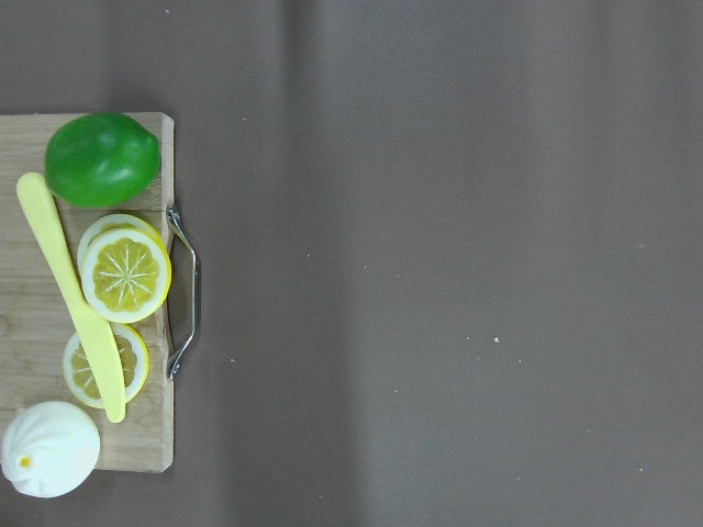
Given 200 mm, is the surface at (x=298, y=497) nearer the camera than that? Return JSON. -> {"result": false}
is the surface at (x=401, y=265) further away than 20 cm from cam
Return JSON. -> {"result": true}
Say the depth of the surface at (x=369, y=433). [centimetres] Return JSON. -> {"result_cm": 34.0}
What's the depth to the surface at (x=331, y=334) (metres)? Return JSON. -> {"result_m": 0.341}
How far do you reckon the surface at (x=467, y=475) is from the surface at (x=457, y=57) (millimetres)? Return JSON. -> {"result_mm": 274}
